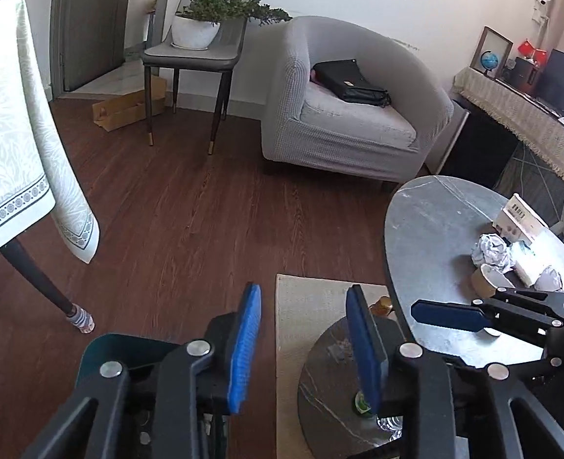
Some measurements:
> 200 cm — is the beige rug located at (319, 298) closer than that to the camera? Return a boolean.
true
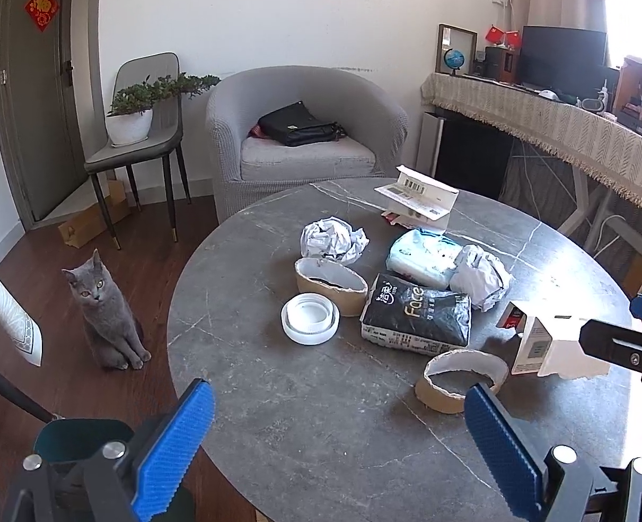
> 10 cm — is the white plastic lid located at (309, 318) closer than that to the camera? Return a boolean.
false
